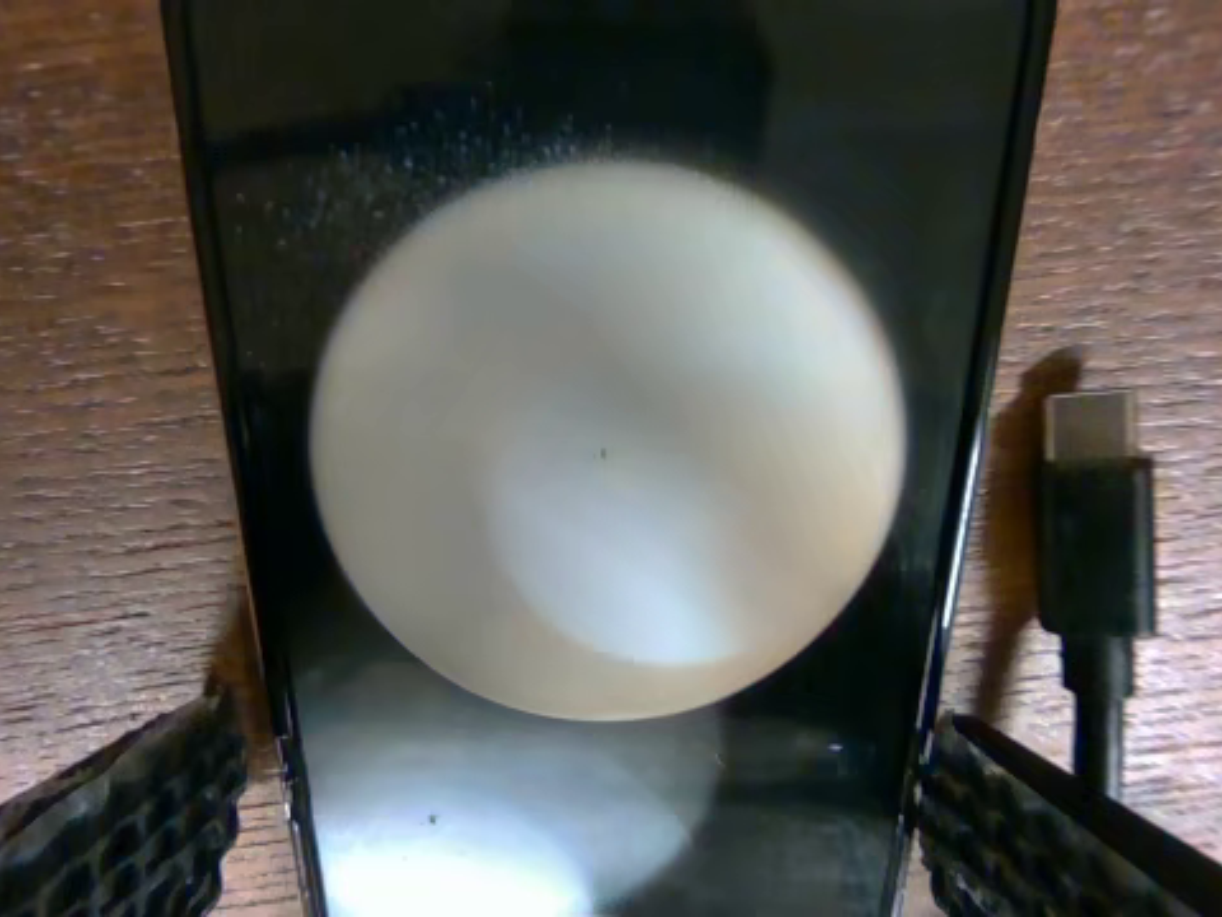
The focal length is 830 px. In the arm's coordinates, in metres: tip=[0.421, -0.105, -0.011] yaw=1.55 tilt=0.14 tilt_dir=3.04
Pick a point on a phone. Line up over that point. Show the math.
Phone: at (477, 806)
Spot straight below the gripper: (586, 752)
Error right in the picture ~ -0.012 m
Error up in the picture ~ -0.003 m
Picture right, in the arm's axes = (cos(yaw), sin(yaw)) = (cos(1.55), sin(1.55)) = (0.021, 1.000)
Picture up, in the arm's axes = (-sin(yaw), cos(yaw)) = (-1.000, 0.021)
Move = error right * picture right + error up * picture up = -0.012 * (0.021, 1.000) + (-0.003) * (-1.000, 0.021) = (0.003, -0.012) m
Goal = tip + move = (0.421, -0.105) + (0.003, -0.012) = (0.424, -0.117) m
Distance to move = sqrt(0.003**2 + (-0.012)**2) = 0.012 m
Lined up already (within 0.02 m)? 0.012 < 0.02, so yes
